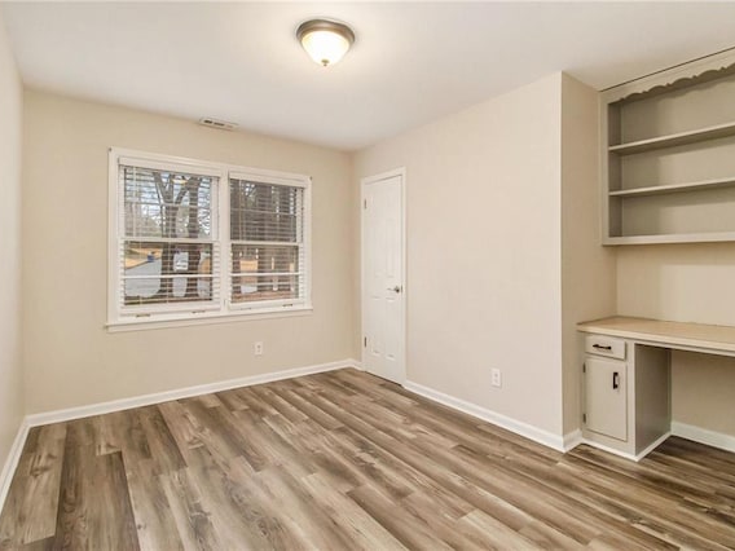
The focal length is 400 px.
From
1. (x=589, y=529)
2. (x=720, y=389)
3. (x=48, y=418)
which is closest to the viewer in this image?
(x=589, y=529)

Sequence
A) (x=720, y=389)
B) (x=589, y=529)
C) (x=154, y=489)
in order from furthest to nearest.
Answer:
(x=720, y=389) > (x=154, y=489) > (x=589, y=529)

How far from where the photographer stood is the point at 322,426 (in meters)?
3.10

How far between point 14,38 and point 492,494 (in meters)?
3.74

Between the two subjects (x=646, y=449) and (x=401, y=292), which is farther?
(x=401, y=292)

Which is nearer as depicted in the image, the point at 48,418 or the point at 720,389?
the point at 720,389

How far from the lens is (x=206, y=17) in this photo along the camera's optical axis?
2138 mm

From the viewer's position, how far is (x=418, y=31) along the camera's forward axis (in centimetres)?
223

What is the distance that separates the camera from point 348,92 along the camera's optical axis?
121 inches

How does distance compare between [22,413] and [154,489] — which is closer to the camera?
[154,489]

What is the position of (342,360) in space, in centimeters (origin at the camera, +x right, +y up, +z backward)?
(-30, -102, -481)

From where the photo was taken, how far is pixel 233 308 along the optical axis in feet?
13.3

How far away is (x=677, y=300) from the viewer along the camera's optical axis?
2.84 metres

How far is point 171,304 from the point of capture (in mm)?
3734

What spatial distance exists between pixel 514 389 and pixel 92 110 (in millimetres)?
4021

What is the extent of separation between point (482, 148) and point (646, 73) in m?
1.15

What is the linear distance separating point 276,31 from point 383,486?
2637mm

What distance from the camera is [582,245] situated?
285cm

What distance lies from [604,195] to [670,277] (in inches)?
29.6

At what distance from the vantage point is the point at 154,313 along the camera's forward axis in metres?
3.63

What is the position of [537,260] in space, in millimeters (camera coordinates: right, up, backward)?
(1214, 106, -2826)

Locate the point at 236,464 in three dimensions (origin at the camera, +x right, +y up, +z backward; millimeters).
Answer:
(-819, -1185, -2517)

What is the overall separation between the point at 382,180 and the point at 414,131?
66cm
